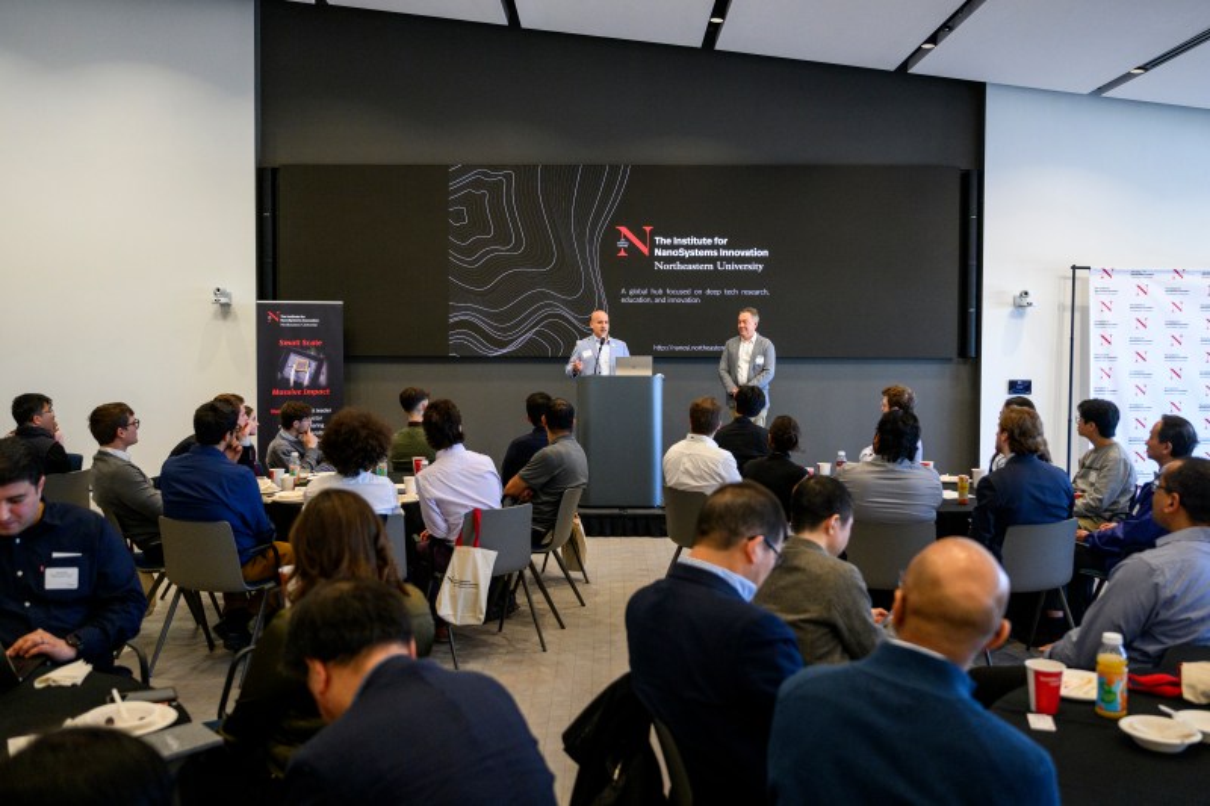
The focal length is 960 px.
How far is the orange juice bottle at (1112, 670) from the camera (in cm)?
217.4
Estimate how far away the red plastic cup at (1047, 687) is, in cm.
220.7
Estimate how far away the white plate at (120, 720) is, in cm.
205.6
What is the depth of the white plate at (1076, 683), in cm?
235.4
